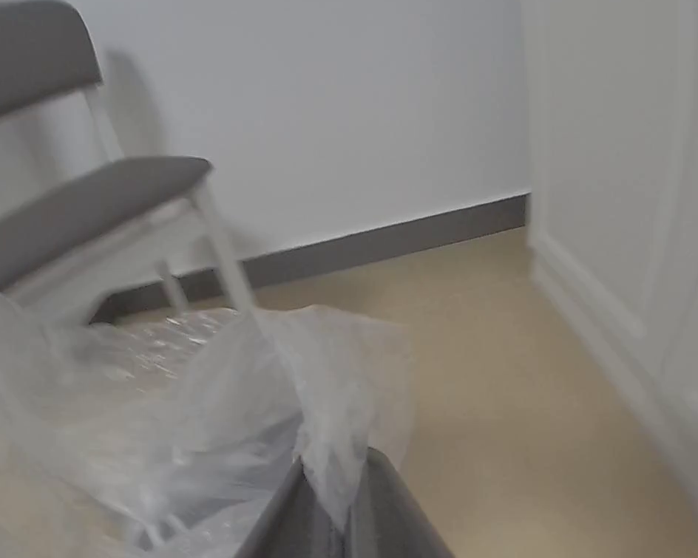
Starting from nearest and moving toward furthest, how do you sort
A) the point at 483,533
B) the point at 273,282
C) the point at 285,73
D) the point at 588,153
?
the point at 483,533 → the point at 588,153 → the point at 285,73 → the point at 273,282

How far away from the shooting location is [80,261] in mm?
368

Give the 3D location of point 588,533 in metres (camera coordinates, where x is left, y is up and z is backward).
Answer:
(-0.299, -0.322, -0.384)

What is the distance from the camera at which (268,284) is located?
97.5 centimetres

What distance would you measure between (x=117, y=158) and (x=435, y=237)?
2.464 feet

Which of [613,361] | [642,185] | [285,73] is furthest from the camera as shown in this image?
[285,73]

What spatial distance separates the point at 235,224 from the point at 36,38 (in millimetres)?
575

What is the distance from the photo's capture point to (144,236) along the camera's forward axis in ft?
1.333

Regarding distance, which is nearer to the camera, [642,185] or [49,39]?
[642,185]

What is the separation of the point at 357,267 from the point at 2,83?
857 millimetres

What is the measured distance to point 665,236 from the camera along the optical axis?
0.365 meters

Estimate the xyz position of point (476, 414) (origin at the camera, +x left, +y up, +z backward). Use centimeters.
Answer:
(-20.0, -21.3, -57.2)

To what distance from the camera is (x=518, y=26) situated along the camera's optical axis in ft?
2.256

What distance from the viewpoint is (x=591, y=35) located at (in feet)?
1.233

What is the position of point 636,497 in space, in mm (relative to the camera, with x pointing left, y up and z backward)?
(-381, -294, -399)

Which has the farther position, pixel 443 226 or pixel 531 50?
pixel 443 226

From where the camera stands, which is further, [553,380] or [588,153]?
[553,380]

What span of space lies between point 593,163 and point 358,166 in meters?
0.501

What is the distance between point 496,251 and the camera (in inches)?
35.78

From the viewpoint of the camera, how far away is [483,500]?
461 millimetres

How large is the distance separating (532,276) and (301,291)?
541 millimetres

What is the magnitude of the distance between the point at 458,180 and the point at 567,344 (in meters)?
0.453

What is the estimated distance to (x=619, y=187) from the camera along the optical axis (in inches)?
16.79
